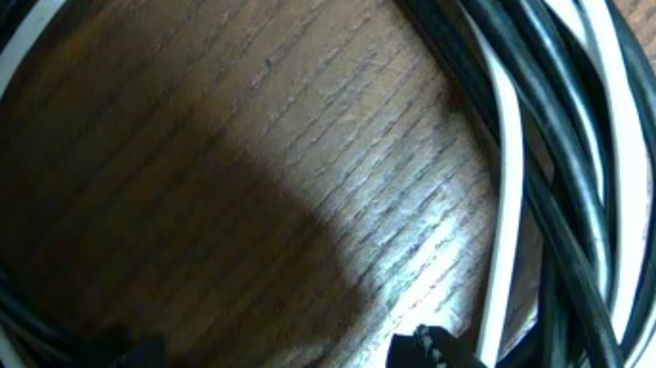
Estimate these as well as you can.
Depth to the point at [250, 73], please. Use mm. 103 millimetres
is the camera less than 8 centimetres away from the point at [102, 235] no
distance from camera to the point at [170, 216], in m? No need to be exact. 0.10 metres
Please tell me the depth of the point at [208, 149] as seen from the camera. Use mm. 104 millimetres
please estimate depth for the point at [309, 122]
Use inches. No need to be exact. 4 inches
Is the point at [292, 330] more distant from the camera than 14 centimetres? no
